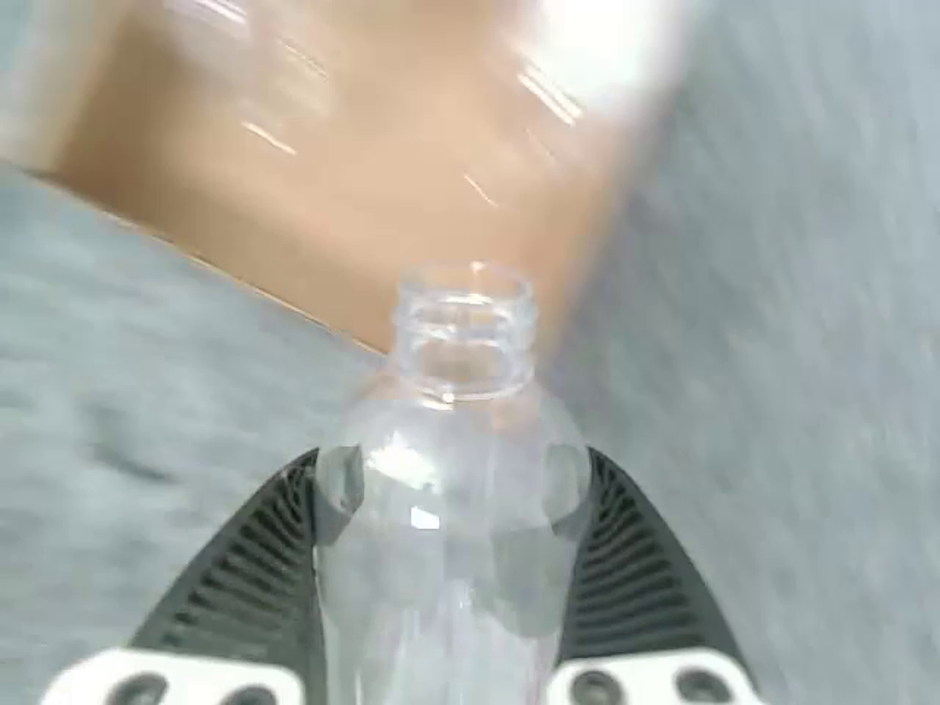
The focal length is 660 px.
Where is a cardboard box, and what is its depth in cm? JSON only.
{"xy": [320, 154], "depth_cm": 24.1}
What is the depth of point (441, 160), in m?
0.25
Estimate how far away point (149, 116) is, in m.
0.23
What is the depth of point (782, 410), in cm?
26.0
